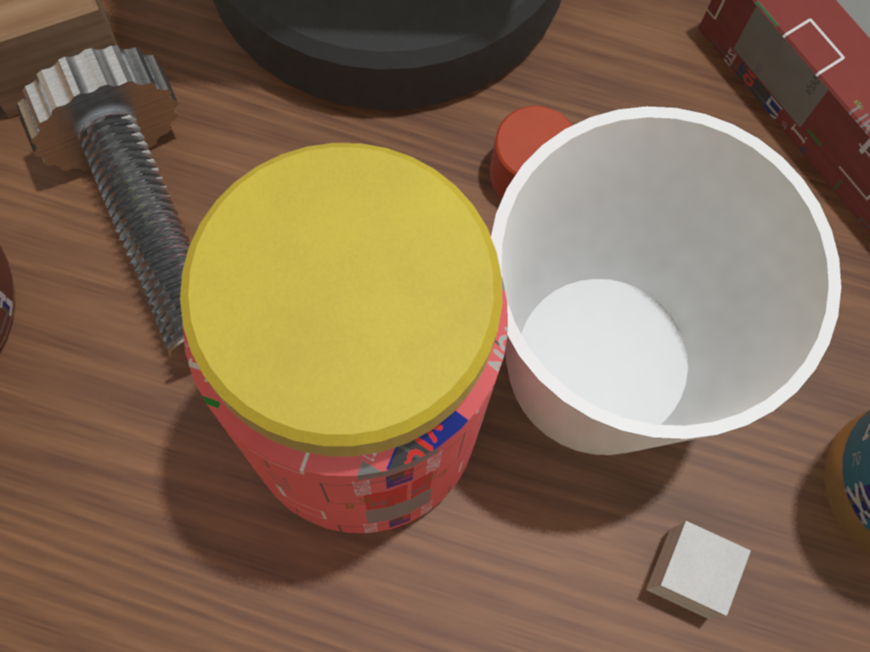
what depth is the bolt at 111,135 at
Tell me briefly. Roughly 34.2 centimeters from the viewpoint.
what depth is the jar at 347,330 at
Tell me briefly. Roughly 22.3 centimeters from the viewpoint.
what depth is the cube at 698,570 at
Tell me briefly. Roughly 32.0 centimeters from the viewpoint.
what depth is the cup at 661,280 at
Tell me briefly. Roughly 35.2 centimeters from the viewpoint.
